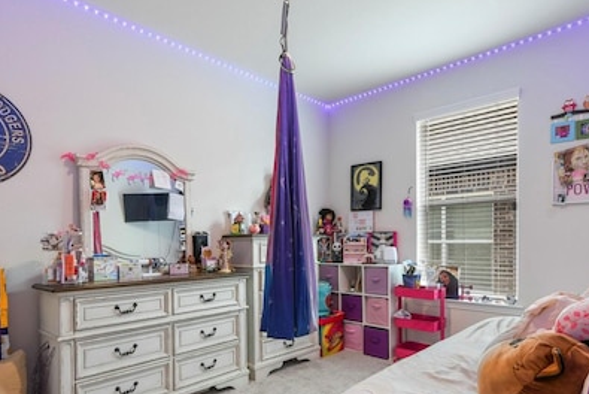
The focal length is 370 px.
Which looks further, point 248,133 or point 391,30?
point 248,133

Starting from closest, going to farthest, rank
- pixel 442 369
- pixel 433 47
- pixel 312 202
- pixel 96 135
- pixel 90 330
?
1. pixel 442 369
2. pixel 90 330
3. pixel 96 135
4. pixel 433 47
5. pixel 312 202

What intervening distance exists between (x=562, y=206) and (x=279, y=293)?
2.33m

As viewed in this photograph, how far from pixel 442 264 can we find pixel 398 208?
687mm

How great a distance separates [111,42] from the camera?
2.78 metres

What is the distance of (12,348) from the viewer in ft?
6.94

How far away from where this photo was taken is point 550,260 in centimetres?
279

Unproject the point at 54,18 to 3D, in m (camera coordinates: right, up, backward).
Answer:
(-1.52, 1.10, -2.55)

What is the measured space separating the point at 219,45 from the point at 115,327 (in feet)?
7.42

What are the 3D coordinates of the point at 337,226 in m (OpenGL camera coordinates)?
(0.49, -0.35, -4.12)

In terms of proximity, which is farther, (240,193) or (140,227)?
(240,193)

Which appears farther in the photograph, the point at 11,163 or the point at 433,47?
the point at 433,47

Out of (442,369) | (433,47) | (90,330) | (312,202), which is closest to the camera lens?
(442,369)

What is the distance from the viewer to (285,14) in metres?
1.82

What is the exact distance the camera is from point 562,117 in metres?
2.85

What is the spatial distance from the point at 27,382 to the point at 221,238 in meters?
1.59

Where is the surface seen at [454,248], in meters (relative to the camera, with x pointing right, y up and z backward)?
(1.49, -0.50, -3.40)

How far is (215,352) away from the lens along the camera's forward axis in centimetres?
258

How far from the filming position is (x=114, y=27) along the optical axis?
2.81 metres

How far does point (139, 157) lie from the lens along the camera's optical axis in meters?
2.80

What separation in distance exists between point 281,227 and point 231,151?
1721 mm

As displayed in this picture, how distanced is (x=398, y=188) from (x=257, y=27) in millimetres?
1932

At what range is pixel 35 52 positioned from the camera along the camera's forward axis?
8.06 ft
